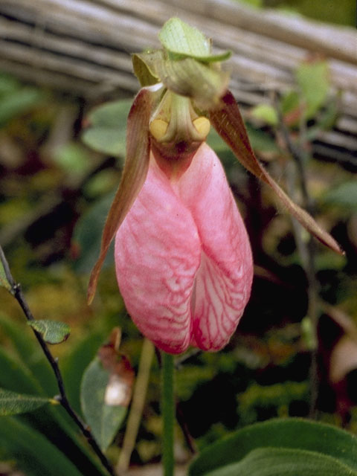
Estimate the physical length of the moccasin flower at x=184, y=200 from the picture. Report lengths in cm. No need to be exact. I'd say 9 centimeters.
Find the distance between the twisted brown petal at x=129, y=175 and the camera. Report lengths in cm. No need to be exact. Looks like 22 centimeters.
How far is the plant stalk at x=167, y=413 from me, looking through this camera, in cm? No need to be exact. Depth: 25 centimeters.
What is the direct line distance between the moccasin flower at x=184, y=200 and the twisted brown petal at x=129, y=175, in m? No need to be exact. roughly 0.02 meters
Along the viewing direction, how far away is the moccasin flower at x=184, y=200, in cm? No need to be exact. Somewhere near 23 centimeters.
